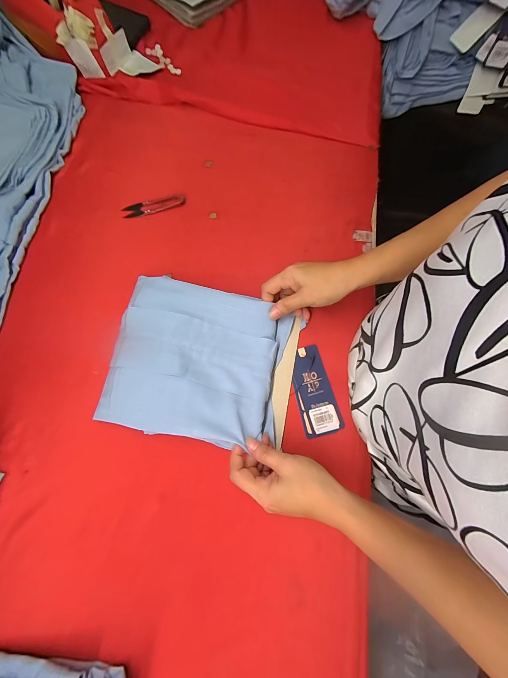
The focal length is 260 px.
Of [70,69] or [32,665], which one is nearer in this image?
[32,665]

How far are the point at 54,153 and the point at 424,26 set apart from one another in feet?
2.354

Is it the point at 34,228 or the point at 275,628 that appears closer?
the point at 275,628

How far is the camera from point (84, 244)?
414 mm

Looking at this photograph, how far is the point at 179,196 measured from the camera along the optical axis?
0.420m

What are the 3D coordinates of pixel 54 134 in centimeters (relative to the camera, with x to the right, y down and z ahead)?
(-33.6, -34.4, 43.1)

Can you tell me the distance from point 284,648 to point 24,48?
1009 mm

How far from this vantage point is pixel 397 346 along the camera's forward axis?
0.223 metres

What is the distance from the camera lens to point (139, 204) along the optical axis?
0.423 m

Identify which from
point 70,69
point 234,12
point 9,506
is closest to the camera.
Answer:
point 9,506

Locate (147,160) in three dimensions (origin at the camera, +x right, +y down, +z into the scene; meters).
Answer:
(-0.187, -0.313, 0.449)

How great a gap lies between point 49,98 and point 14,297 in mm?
340

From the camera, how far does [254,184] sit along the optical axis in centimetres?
43.5

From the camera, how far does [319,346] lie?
36.9cm

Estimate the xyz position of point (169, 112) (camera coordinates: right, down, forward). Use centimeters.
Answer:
(-15.3, -41.1, 46.4)

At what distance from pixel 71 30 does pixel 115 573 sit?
819 millimetres

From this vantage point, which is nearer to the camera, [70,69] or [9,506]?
[9,506]

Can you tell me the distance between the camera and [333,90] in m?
0.448

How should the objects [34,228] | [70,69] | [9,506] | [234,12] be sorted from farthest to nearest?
[234,12]
[70,69]
[34,228]
[9,506]

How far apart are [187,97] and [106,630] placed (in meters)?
0.795

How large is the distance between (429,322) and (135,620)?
46.2 centimetres

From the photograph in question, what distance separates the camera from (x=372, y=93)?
44.6cm

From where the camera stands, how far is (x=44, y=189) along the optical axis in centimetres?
42.1
